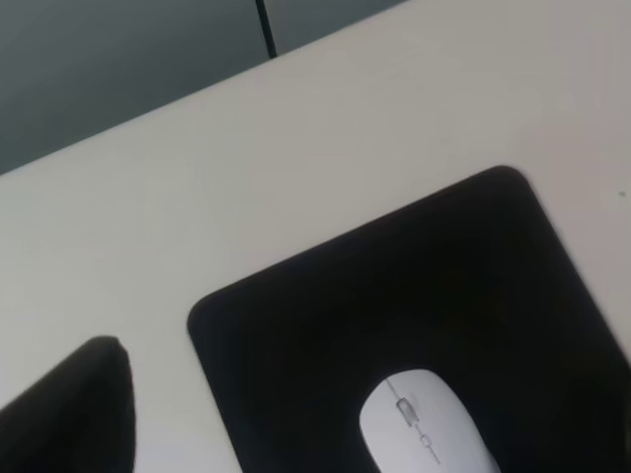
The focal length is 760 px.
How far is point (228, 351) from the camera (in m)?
0.472
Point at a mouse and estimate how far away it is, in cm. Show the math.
Location: (428, 433)
Edges: (359, 420), (472, 420)
Span in the image = 472 - 359 = 113 px
True span ≈ 6.6 cm
Distance from the camera = focal length × true span / span in the image = 760 × 6.6 / 113 = 44.4 cm
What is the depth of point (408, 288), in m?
0.480
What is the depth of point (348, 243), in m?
0.490
